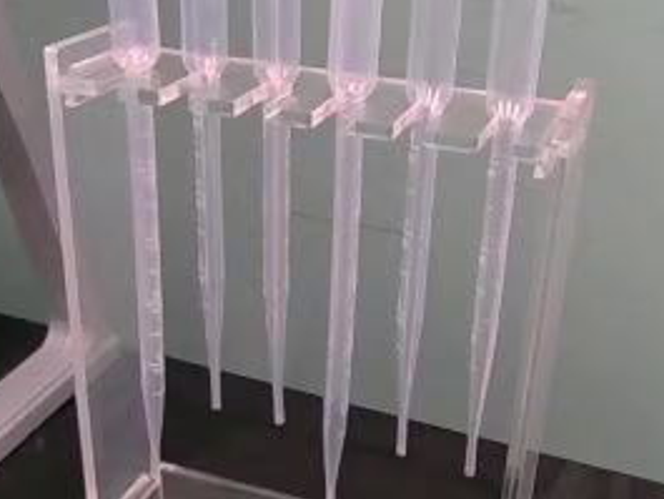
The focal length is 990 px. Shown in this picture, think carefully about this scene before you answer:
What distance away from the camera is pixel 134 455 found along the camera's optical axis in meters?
0.379

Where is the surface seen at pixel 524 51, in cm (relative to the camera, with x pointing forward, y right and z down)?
(26.2, 5.1, -5.2)

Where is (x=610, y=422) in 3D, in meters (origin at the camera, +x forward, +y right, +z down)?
(0.763, 0.218, 0.136)

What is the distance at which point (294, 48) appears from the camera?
295 mm

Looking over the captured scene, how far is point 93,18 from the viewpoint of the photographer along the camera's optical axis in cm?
80.2

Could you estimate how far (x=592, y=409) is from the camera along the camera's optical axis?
30.09 inches

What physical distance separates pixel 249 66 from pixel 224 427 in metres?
0.197

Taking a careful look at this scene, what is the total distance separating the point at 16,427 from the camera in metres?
0.431

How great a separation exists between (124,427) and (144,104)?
5.11 inches

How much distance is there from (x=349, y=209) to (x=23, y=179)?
0.178 m

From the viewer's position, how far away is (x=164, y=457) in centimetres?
42.3

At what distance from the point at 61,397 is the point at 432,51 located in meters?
0.270

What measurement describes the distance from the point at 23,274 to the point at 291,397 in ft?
1.861

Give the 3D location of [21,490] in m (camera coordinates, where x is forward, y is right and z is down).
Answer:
(0.408, -0.128, 0.100)

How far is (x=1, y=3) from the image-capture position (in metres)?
0.375

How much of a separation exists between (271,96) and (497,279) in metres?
0.092

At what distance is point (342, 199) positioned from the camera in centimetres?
30.3

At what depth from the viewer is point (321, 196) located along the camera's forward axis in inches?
31.25
